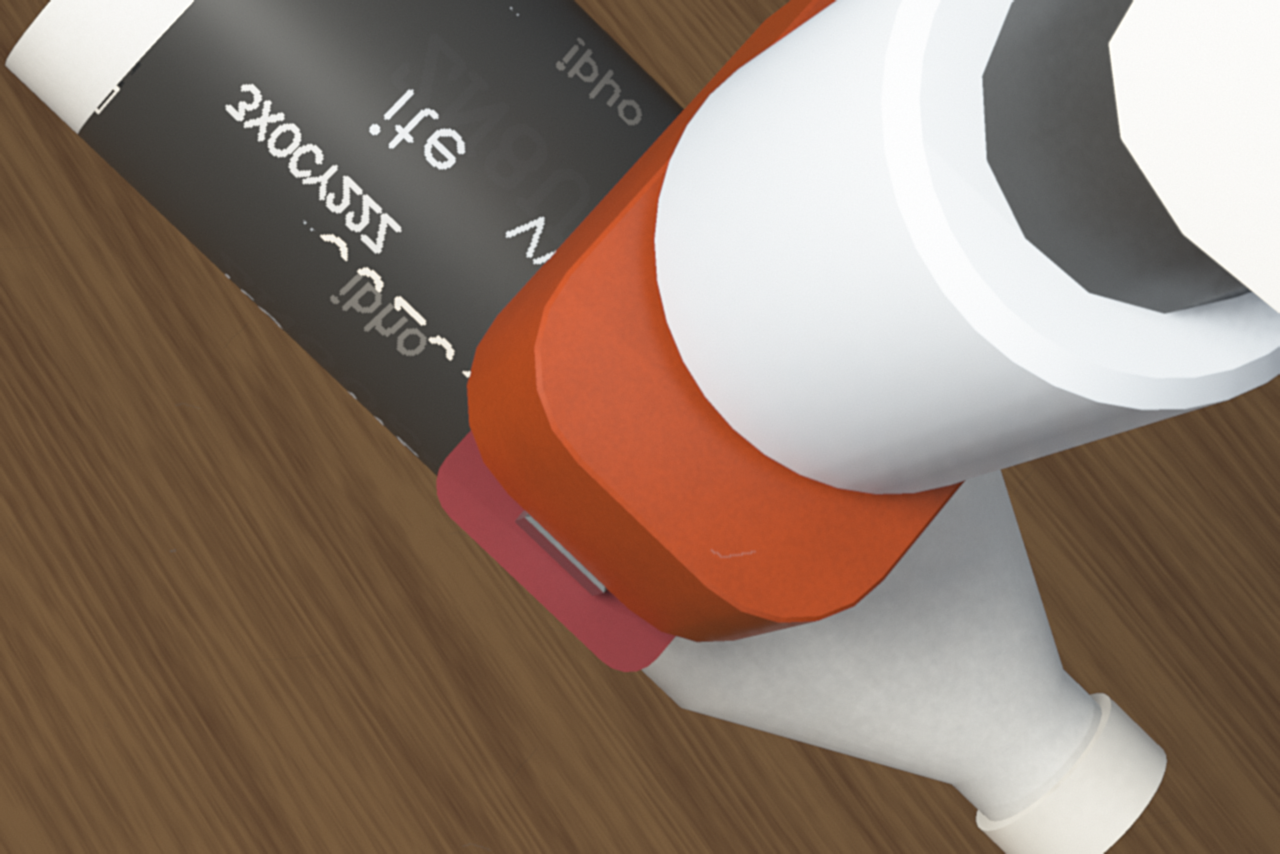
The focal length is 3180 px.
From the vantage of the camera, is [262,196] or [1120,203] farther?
[262,196]

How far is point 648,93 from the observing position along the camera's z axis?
1.595ft

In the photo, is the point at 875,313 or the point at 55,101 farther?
the point at 55,101

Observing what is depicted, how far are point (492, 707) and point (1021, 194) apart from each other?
1123 millimetres

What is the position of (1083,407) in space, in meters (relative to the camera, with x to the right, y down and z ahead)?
(0.049, -0.002, 0.348)

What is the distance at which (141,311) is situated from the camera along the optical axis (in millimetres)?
1566

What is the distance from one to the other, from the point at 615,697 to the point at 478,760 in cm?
6.9

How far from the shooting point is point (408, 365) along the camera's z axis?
0.476 meters

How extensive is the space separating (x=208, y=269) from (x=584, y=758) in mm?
331

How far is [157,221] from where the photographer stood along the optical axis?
1.596 m

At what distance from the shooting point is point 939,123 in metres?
0.340

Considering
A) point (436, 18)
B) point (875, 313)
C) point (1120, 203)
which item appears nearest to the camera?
point (1120, 203)

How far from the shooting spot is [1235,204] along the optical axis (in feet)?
0.936

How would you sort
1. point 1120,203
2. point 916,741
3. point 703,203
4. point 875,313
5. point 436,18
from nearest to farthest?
point 1120,203, point 875,313, point 703,203, point 436,18, point 916,741

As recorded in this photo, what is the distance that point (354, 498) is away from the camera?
4.942ft

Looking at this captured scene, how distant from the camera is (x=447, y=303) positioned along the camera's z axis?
1.538 ft

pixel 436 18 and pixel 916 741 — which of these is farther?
pixel 916 741

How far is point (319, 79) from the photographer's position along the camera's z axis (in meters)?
0.461

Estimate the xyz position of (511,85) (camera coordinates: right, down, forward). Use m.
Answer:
(-0.019, -0.050, 0.468)

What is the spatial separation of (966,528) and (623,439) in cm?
9.7

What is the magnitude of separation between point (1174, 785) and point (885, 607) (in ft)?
3.171

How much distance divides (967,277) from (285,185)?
0.511ft

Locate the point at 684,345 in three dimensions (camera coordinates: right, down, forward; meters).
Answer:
(0.006, -0.010, 0.405)
